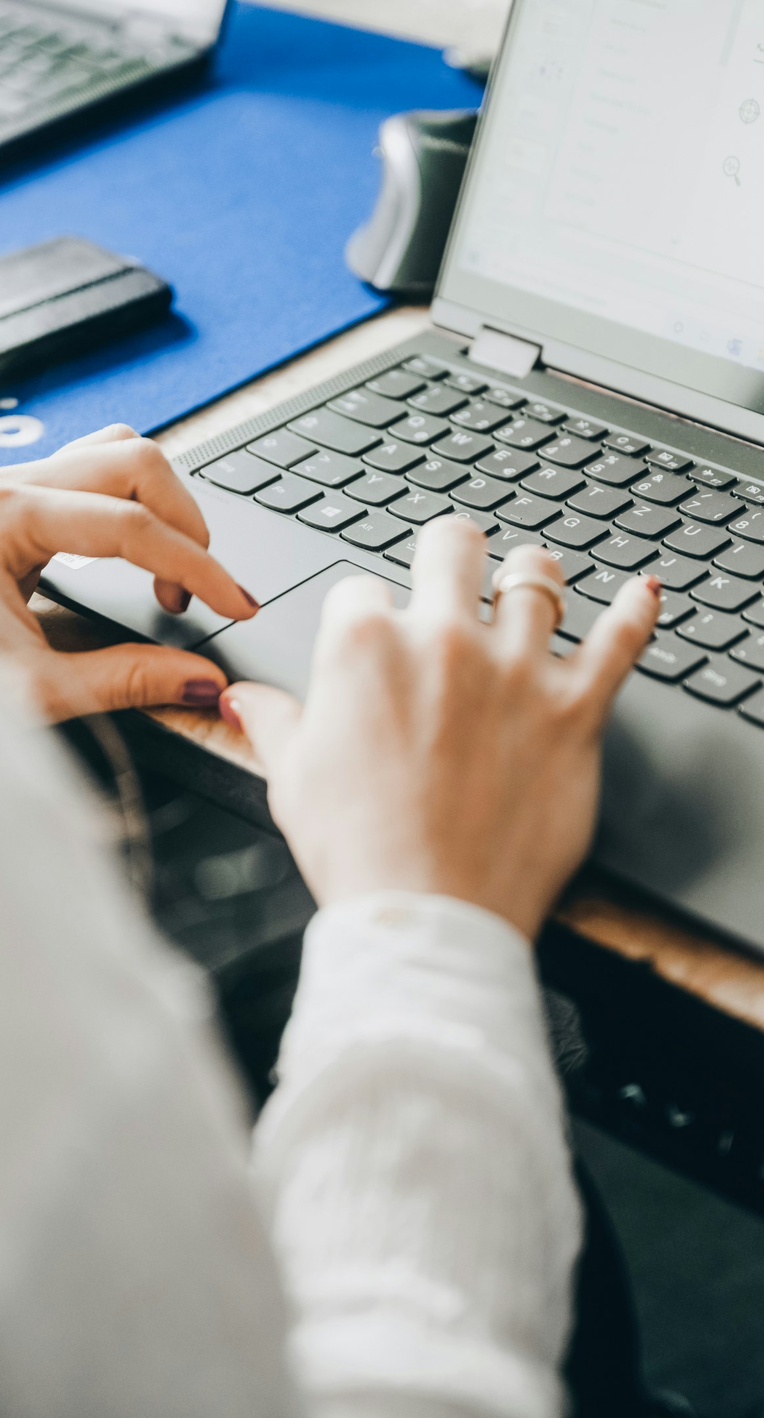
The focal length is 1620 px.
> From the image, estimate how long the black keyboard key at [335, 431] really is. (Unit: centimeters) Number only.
2.9
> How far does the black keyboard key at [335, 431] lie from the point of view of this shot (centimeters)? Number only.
52.2
